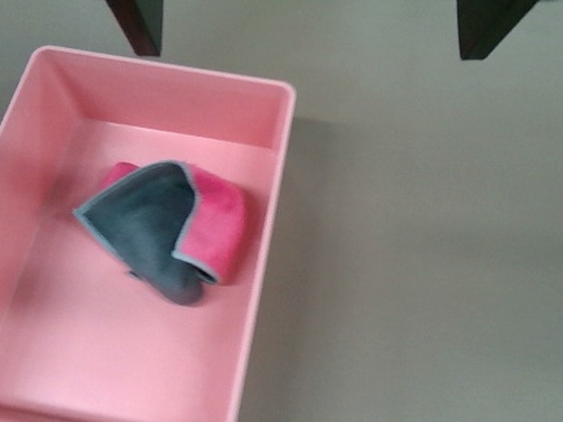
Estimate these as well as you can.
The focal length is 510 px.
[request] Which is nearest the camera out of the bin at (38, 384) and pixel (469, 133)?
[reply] The bin at (38, 384)
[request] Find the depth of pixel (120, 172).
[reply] 0.480m
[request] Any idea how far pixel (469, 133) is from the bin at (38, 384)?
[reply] 0.501m
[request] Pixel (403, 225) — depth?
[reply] 0.512m
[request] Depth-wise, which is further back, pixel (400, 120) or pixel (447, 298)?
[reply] Pixel (400, 120)
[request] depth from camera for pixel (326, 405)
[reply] 0.439m
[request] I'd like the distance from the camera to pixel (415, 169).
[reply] 0.539m
